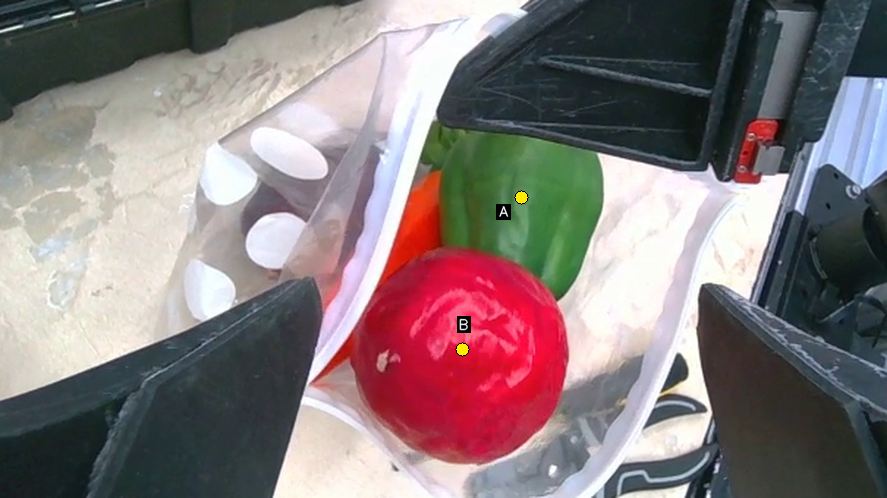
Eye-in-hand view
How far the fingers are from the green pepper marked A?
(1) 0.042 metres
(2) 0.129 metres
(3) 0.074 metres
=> (2) 0.129 metres
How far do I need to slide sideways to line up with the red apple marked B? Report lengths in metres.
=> 0.015 metres to the left
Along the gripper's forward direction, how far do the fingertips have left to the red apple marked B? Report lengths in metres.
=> 0.010 metres
